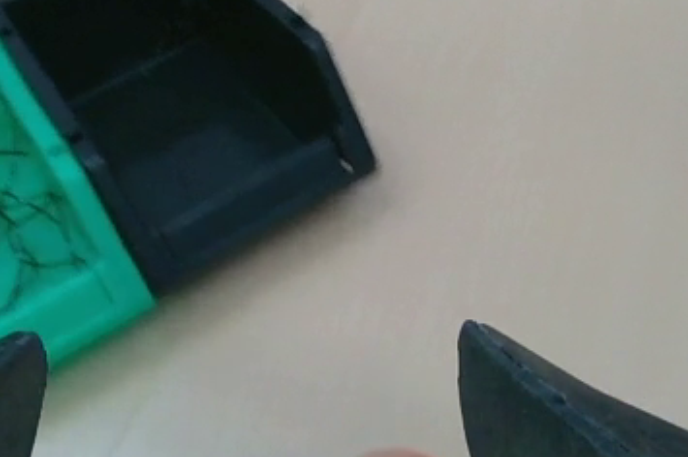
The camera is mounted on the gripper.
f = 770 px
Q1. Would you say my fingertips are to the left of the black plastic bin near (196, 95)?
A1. No.

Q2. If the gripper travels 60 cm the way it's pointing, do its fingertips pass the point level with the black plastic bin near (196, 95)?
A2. Yes.

